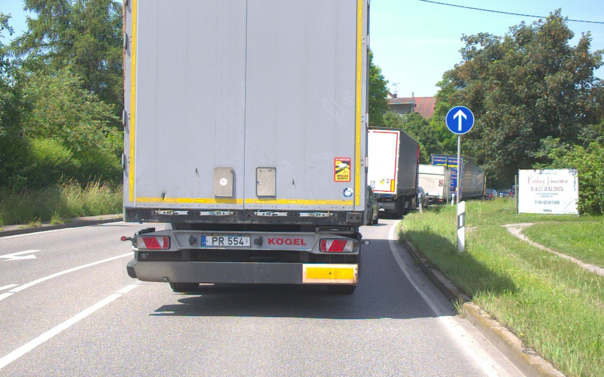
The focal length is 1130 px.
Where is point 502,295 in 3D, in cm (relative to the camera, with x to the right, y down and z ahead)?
(223, 119, 1256)

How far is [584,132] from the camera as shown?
48.1m

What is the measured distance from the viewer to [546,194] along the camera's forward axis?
45340 millimetres

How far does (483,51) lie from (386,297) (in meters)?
44.8

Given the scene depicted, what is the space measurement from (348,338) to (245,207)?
5.94 ft

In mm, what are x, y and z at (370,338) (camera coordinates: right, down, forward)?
(663, 1439, 10913)

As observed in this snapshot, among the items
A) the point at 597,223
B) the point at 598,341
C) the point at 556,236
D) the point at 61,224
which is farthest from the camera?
the point at 597,223

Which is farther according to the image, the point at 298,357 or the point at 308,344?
the point at 308,344

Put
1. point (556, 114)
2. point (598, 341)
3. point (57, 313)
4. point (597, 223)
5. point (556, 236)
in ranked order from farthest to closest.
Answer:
point (556, 114), point (597, 223), point (556, 236), point (57, 313), point (598, 341)

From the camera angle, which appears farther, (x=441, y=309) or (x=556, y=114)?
(x=556, y=114)

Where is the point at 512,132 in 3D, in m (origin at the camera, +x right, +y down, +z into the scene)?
(9.09, -2.39, 48.62)

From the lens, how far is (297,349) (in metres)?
9.85

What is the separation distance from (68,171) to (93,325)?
1044 inches

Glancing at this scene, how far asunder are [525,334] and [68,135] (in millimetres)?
31223

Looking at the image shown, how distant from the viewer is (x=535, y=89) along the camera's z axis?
48102 millimetres

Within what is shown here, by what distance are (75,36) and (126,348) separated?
45.1m

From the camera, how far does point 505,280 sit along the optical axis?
45.3 feet

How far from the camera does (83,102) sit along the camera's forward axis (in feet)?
130

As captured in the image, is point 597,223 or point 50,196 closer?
point 50,196

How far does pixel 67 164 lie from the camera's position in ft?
121

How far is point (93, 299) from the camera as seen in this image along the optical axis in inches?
535

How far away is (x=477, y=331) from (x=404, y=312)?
1.64 metres

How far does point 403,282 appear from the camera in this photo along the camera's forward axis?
16338 mm
